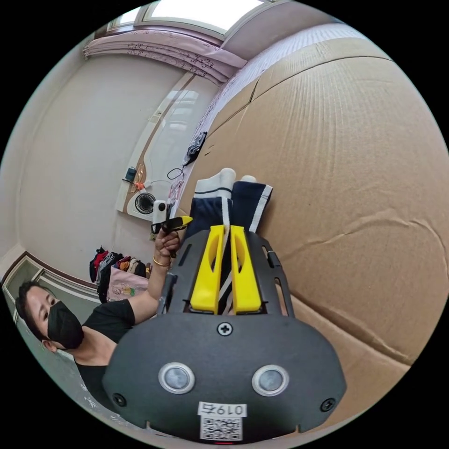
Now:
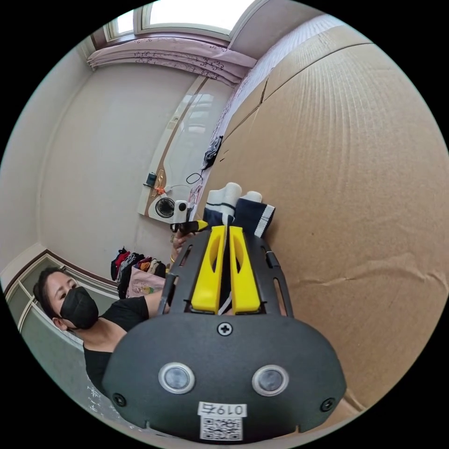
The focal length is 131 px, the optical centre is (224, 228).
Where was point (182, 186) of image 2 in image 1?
[162, 181]
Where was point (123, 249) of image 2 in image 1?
[101, 248]
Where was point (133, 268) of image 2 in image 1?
[113, 268]
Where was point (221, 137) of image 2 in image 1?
[205, 133]
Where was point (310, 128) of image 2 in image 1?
[301, 123]
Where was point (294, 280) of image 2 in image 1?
[297, 245]
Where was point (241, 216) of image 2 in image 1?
[241, 197]
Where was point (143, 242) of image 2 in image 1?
[122, 241]
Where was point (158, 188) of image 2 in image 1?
[137, 183]
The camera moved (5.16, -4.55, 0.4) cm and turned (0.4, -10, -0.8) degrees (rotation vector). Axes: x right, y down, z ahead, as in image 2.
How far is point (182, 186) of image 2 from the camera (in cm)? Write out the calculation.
In image 1: (162, 181)
Lens distortion: too large to triangulate
Estimated depth ≈ 194.4 cm
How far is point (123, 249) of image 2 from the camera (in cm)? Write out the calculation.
In image 1: (101, 248)
Lens distortion: too large to triangulate
Estimated depth ≈ 207.1 cm
